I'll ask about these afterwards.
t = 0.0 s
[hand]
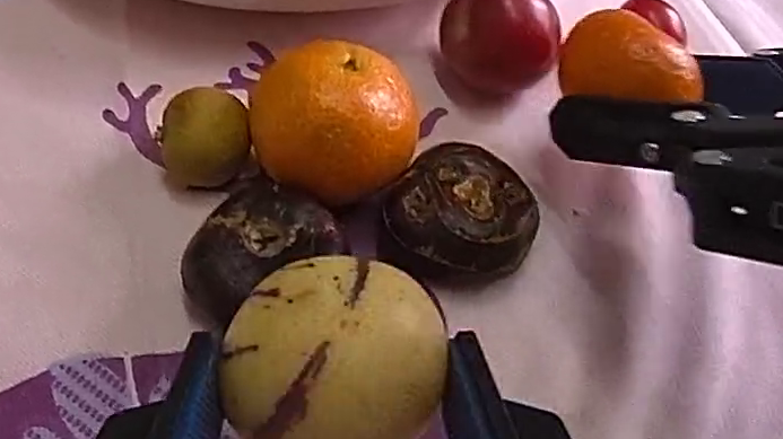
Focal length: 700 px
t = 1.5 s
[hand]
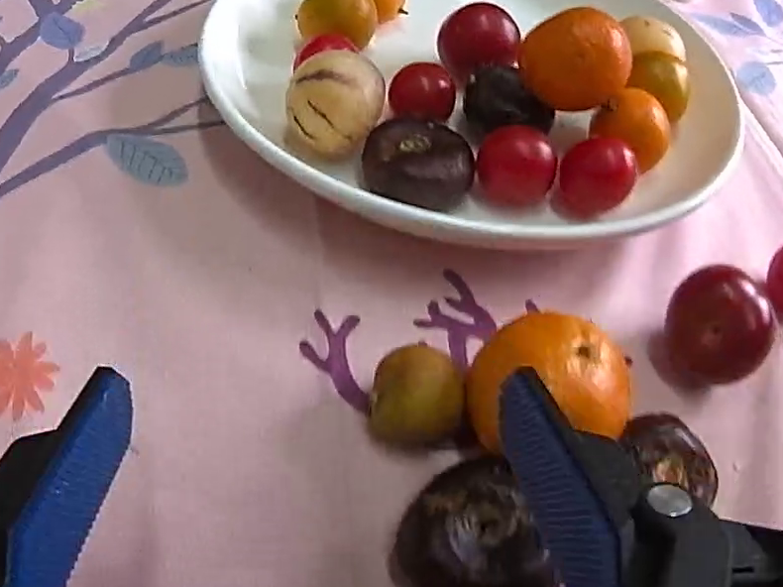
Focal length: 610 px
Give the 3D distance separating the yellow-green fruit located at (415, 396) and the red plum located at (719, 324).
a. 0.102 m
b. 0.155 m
a
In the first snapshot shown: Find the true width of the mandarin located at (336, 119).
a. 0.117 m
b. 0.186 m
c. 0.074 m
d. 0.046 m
d
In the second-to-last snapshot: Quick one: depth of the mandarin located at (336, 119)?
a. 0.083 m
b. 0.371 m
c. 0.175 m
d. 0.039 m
c
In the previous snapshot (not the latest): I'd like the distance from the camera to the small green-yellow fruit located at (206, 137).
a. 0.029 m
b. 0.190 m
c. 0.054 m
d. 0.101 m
b
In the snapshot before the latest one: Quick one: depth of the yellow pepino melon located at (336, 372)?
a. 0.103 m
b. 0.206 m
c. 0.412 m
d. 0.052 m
a
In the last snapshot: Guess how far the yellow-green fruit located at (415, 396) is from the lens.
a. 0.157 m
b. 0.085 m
a
